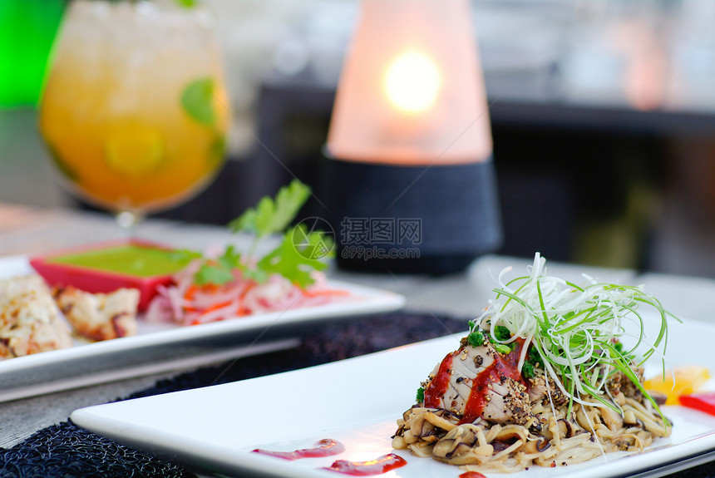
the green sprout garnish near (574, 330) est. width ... 82 millimeters
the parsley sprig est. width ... 51 millimeters
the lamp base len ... 112 millimeters
